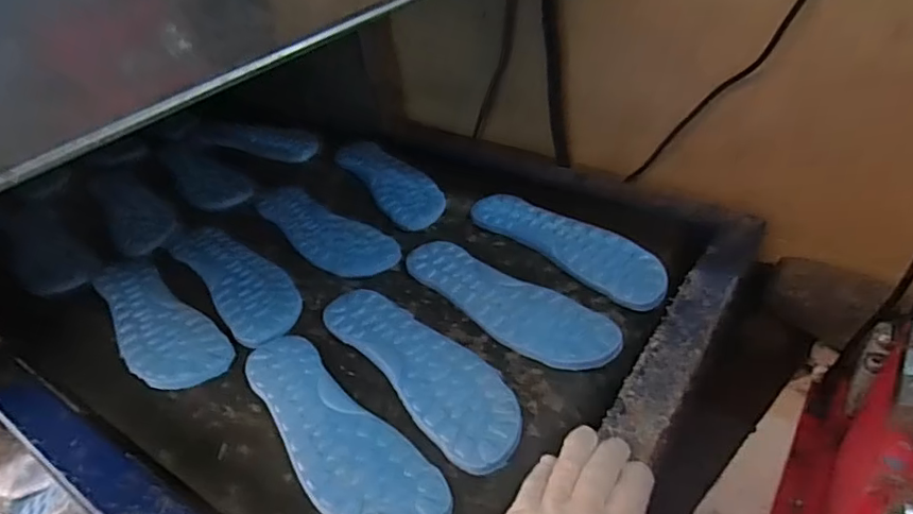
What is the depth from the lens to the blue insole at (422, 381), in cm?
53.3
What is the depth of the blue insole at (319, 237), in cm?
71.1
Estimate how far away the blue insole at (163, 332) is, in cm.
61.4
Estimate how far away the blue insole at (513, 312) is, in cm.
58.3
